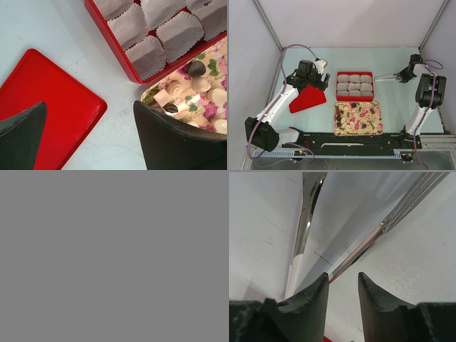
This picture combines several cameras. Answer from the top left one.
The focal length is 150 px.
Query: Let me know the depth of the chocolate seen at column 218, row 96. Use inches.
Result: 11.6 in
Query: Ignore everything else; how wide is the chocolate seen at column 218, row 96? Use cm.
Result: 3.7 cm
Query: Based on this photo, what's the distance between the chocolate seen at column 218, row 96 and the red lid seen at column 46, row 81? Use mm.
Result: 343 mm
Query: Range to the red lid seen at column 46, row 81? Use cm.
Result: 31.6 cm
